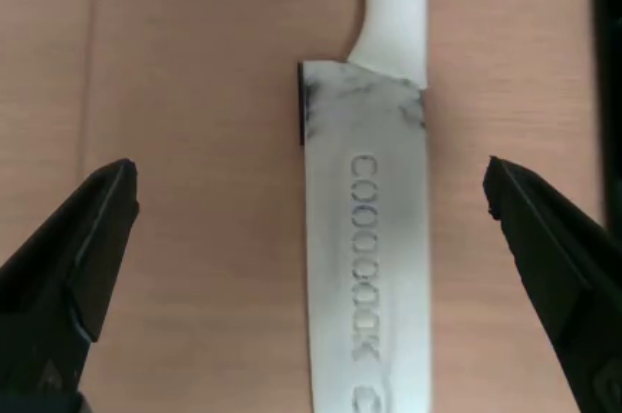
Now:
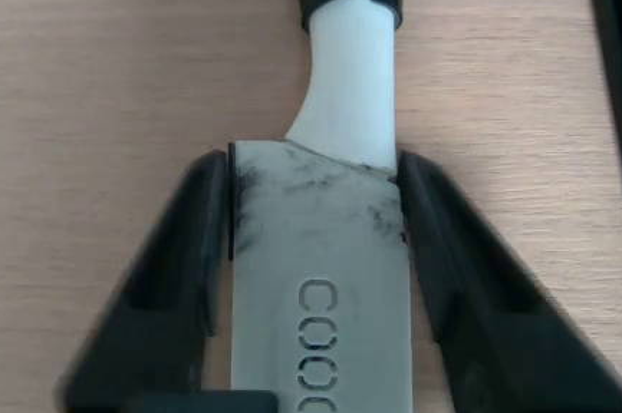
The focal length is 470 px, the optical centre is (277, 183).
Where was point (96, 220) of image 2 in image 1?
[212, 109]
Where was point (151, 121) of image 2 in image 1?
[250, 41]
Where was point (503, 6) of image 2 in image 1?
out of view
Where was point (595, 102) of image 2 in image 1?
[576, 43]
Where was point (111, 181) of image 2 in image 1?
[221, 83]
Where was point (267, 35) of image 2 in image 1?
out of view
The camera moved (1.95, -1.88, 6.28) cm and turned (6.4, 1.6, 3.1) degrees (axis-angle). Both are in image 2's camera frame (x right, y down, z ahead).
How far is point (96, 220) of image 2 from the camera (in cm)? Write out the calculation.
Match in image 1: (212, 109)
Lens distortion: small
Without the rotation = (212, 109) rotated by (-6.4, -1.6, -3.1) degrees = (197, 166)
Disparity in x = 197 - 96 = 101 px
Pixels from centre = 197 - 277 = -80 px
Depth = (focal length * move right - pixels from centre * move ahead) / disparity = (470 * 1.95 - (-80) * 6.28) / 101 = (916.5 - (-502.4)) / 101 = 1418.9 / 101 = 14.0 cm
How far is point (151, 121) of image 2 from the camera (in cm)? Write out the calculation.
Match in image 1: (250, 41)
Lens distortion: small
Without the rotation = (250, 41) rotated by (-6.4, -1.6, -3.1) degrees = (232, 98)
Disparity in x = 232 - 151 = 81 px
Pixels from centre = 232 - 277 = -45 px
Depth = (focal length * move right - pixels from centre * move ahead) / disparity = (470 * 1.95 - (-45) * 6.28) / 81 = (916.5 - (-282.6)) / 81 = 1199.1 / 81 = 14.8 cm
